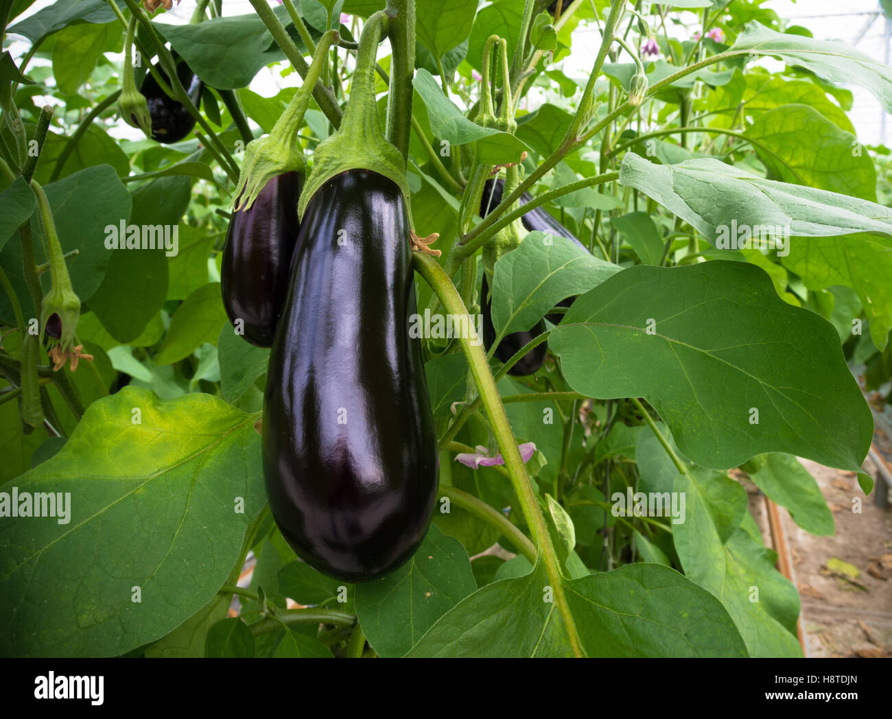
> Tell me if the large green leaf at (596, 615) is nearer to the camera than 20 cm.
no
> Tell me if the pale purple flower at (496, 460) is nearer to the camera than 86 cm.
yes
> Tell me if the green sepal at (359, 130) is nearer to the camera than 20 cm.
no
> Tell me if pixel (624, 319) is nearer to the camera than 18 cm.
no
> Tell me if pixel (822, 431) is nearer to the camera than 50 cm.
yes
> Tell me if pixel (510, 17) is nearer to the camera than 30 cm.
no
